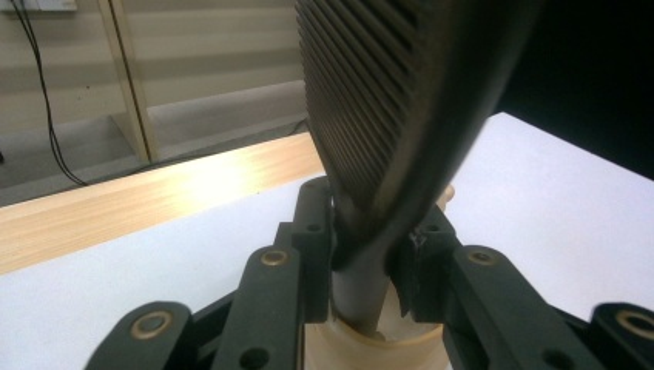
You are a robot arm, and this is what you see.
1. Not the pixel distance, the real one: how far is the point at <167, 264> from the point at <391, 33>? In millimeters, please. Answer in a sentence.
The point at <167, 264> and the point at <391, 33> sit about 219 millimeters from each other.
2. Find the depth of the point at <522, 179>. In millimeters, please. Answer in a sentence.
From the viewpoint of this photo, the point at <522, 179> is 352 millimeters away.
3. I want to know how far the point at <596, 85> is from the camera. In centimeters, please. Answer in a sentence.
The z-distance from the camera to the point at <596, 85> is 83.0 centimeters.
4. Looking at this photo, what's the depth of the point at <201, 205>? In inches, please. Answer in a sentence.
The camera sees the point at <201, 205> at a depth of 11.6 inches.
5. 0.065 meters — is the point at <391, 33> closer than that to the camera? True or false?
true
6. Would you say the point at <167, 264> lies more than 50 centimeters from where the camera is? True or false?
false
